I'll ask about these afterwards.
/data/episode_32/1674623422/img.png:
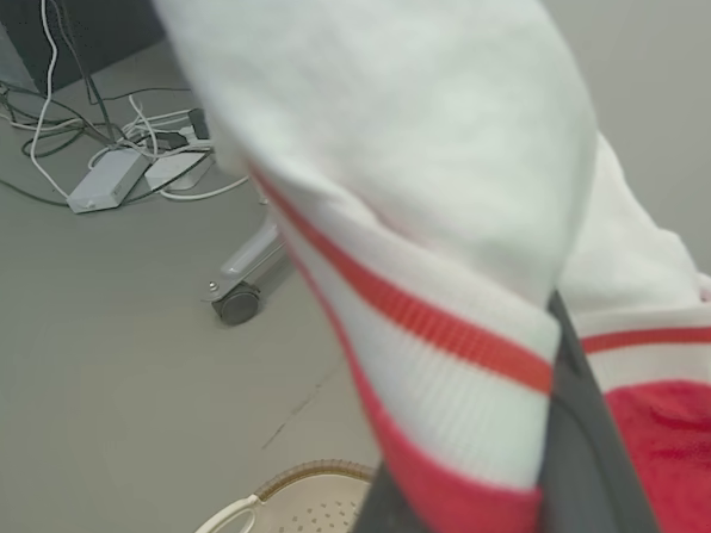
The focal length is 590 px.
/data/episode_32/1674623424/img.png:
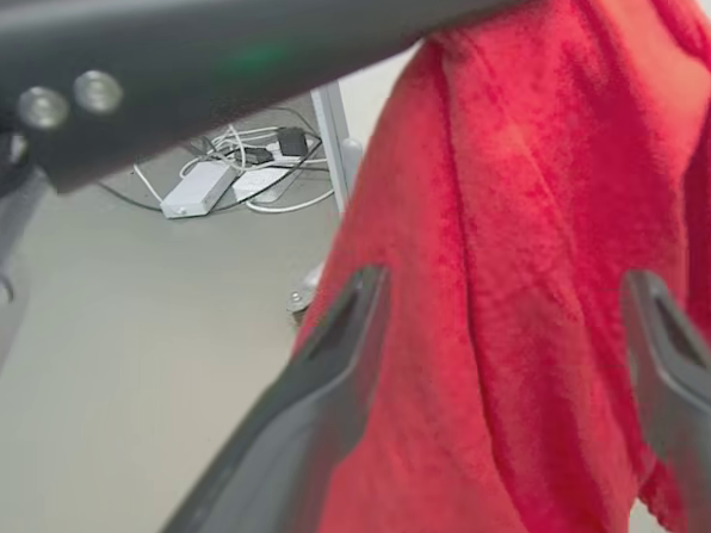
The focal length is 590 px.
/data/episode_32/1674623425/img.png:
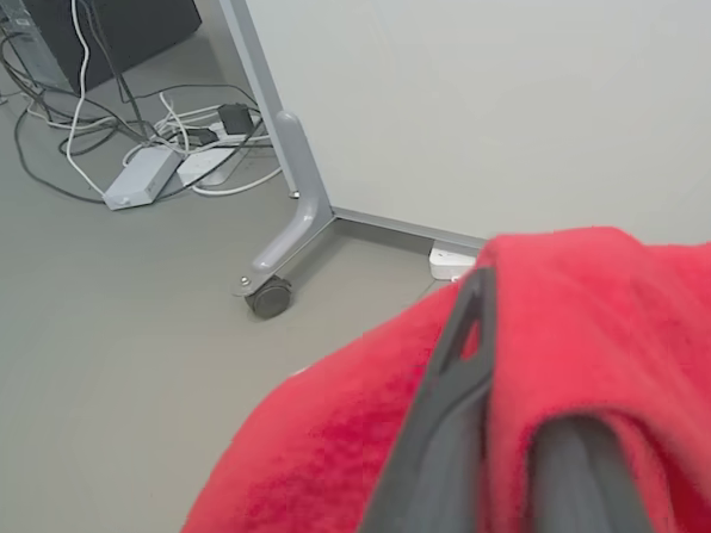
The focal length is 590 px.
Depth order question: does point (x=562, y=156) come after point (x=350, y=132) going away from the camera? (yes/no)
No

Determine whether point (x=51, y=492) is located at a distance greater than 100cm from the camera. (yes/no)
No

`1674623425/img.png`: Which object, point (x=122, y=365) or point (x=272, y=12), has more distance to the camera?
Point (x=122, y=365)

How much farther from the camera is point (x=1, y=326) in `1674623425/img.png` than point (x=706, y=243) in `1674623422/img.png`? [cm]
49.3cm

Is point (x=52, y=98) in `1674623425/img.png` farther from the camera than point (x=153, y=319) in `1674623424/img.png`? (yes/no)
Yes

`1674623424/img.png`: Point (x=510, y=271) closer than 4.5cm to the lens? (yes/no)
No

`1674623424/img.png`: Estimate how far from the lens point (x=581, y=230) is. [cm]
10.5cm

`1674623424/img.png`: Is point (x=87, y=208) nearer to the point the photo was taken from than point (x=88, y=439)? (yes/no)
No

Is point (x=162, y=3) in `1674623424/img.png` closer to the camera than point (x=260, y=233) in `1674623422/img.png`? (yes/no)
Yes

